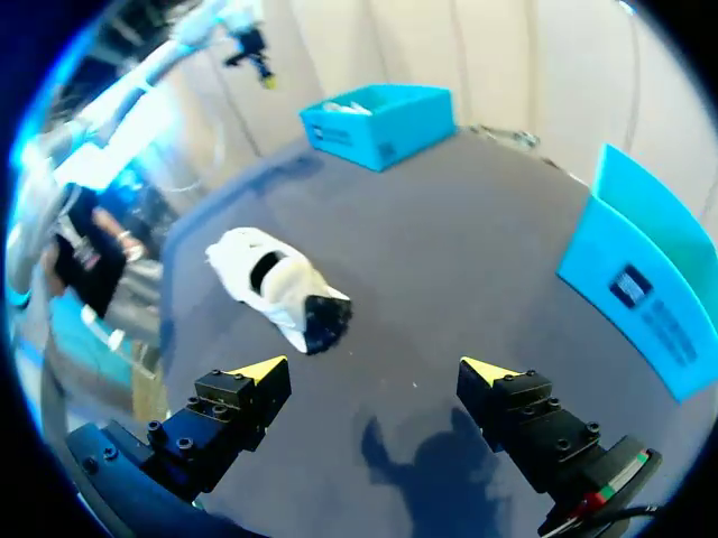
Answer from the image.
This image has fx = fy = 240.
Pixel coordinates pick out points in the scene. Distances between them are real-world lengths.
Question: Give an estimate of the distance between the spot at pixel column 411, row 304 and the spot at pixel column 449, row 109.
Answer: Approximately 21.3 in.

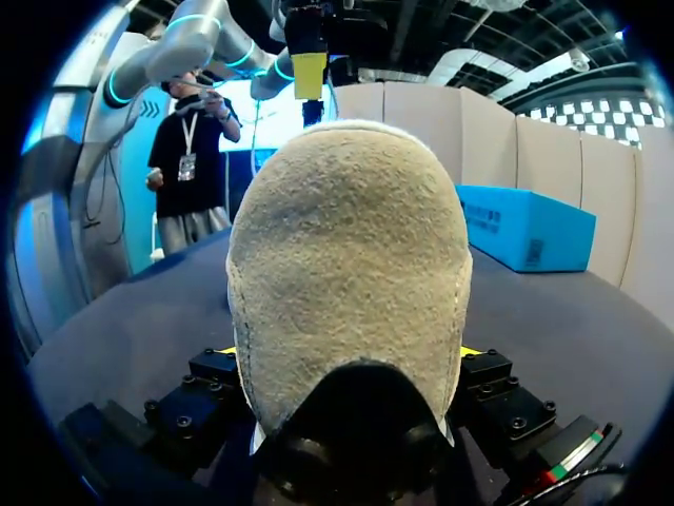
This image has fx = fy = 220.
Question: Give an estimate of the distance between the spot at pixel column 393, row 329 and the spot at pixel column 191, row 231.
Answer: Approximately 42.3 in.

